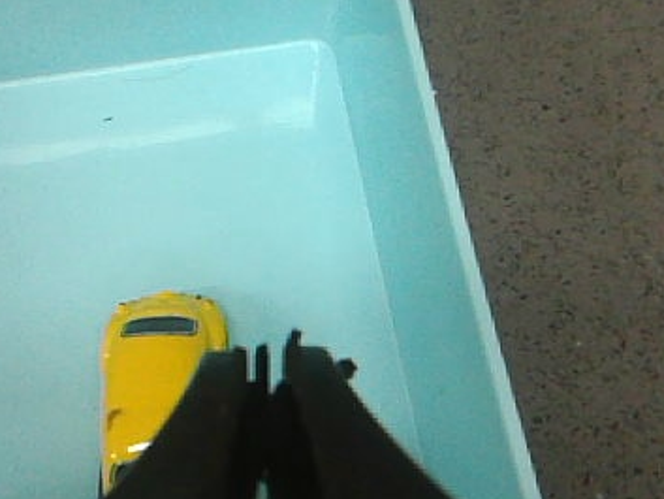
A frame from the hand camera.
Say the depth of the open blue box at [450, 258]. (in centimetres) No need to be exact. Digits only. 28
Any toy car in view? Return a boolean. True
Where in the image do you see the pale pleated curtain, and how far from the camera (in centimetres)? Not visible.
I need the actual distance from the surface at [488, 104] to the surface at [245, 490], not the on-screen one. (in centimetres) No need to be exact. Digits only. 32
